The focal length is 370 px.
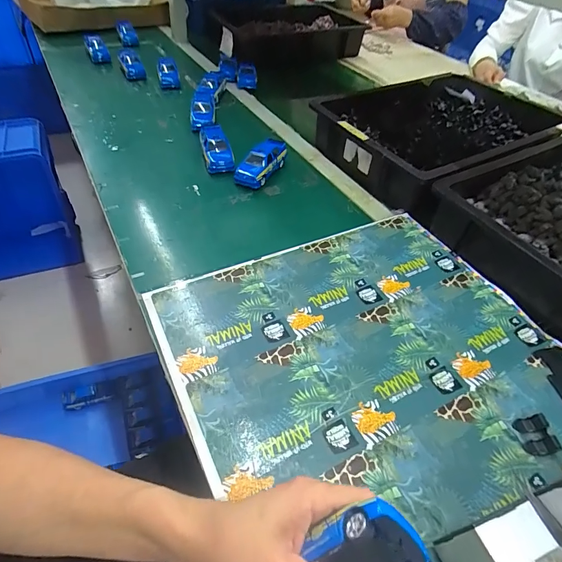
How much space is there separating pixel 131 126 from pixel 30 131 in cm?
83.1

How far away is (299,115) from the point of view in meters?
1.361

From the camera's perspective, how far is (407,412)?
0.411 metres

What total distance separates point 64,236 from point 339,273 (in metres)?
1.683

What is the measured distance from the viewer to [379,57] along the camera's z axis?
128.4cm

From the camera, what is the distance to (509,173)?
24.96 inches

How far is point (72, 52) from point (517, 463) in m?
1.597

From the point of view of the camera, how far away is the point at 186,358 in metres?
0.432

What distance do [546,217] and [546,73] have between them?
92.3 cm

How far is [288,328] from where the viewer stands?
475 mm

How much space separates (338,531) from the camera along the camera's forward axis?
252 millimetres

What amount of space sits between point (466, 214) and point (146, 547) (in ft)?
1.747

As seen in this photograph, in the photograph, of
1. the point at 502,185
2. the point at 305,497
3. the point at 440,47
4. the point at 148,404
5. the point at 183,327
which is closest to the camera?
the point at 305,497

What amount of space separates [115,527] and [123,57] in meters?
1.224

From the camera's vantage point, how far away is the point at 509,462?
1.262ft

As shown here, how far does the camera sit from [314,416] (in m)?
0.399

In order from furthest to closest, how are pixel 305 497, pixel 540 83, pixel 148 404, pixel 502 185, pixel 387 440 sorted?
pixel 540 83 → pixel 148 404 → pixel 502 185 → pixel 387 440 → pixel 305 497

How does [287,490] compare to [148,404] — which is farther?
[148,404]

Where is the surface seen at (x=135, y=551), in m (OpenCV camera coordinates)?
(-0.109, 0.203, 0.277)

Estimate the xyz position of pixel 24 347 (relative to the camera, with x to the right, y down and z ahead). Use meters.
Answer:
(-0.908, 0.235, 1.281)

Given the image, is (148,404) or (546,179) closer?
(546,179)

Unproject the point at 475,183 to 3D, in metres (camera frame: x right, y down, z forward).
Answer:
(0.303, -0.153, 0.603)

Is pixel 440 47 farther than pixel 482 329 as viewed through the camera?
Yes
